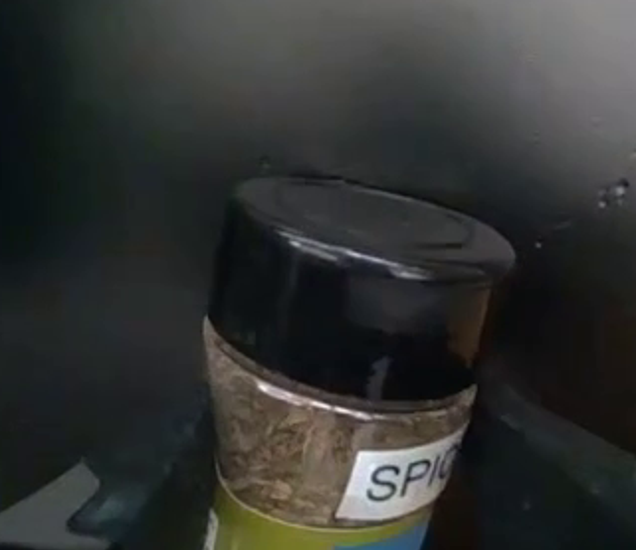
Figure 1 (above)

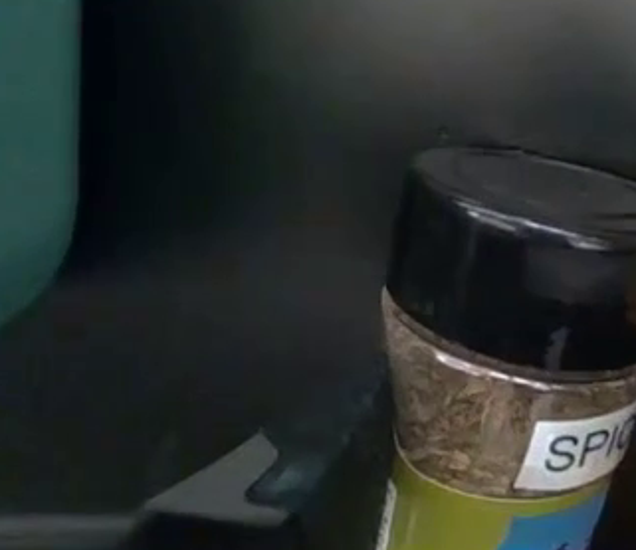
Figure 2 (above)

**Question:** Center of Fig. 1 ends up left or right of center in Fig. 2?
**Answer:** Right.

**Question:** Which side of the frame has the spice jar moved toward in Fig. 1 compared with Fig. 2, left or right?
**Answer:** Left.

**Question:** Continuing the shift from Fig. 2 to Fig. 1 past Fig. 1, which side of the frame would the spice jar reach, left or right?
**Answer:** Left.

